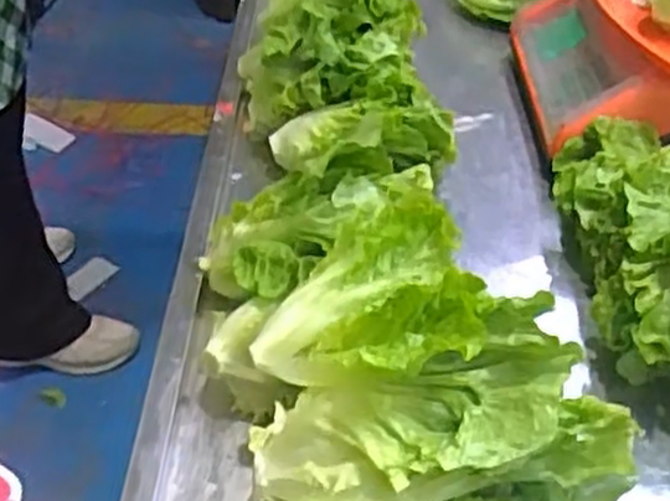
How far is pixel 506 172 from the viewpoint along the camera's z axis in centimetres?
79.3

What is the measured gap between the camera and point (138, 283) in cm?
205.2

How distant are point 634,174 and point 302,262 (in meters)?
0.252

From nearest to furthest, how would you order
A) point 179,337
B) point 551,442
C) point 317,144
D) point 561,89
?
1. point 551,442
2. point 179,337
3. point 317,144
4. point 561,89

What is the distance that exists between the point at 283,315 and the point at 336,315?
0.034 m

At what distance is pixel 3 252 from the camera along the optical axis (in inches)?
73.11

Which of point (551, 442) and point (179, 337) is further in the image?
point (179, 337)

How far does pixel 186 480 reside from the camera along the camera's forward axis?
55.9cm

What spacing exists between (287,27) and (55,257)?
118.0cm

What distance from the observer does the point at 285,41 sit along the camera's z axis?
774mm

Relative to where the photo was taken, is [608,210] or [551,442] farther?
[608,210]

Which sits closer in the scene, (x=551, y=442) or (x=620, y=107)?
(x=551, y=442)

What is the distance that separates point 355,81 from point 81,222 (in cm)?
151.3

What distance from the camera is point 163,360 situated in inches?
23.34

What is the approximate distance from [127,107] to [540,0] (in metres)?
1.642

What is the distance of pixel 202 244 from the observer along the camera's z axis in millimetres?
690

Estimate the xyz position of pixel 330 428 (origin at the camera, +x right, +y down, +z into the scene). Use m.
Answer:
(-0.001, 0.093, 0.481)

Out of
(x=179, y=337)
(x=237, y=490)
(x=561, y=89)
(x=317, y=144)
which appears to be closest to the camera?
(x=237, y=490)

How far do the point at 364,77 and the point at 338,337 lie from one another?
0.973ft

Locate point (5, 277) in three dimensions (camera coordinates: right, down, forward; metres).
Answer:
(-0.632, 0.050, 1.850)

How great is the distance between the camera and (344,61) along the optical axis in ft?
2.412

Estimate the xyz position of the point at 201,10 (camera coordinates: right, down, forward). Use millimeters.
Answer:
(-396, -723, 2766)

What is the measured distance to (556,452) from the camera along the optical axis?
0.469 m
